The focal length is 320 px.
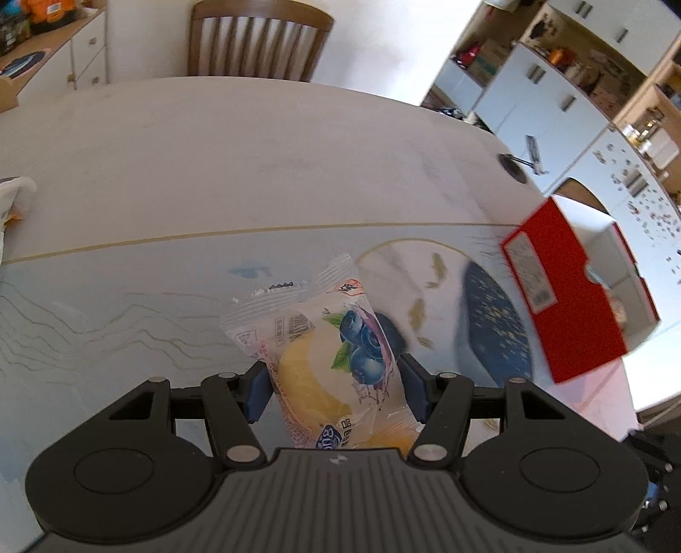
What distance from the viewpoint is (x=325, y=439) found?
118 millimetres

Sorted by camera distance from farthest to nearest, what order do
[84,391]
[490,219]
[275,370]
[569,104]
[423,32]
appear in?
[569,104] > [423,32] > [490,219] > [84,391] > [275,370]

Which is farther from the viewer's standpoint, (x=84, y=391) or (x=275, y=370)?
(x=84, y=391)

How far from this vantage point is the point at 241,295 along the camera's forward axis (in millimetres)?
248

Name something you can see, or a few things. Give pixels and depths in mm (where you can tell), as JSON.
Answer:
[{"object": "clear blueberry cake packet", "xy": [327, 357]}, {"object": "round white table", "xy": [255, 161], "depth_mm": 325}, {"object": "open red box", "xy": [566, 293], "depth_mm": 305}, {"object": "small black clamp", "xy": [516, 163], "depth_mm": 583}]

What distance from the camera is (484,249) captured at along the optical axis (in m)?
0.39

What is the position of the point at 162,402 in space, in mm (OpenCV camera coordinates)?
(-49, 33, 76)

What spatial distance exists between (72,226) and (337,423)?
0.944 feet

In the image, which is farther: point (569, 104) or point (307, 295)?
point (569, 104)

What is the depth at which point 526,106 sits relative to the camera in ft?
5.97

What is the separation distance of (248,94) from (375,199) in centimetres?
24.8

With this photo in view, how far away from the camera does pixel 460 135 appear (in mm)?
543

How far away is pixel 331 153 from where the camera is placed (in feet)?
1.23

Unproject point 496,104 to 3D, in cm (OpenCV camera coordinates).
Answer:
(129.9, -146.5, 206.5)

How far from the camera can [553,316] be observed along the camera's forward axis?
0.32 m

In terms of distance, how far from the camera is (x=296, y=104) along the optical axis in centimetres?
40.9

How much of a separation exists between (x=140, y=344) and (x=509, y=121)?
2.68m

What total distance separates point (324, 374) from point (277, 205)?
22.2cm
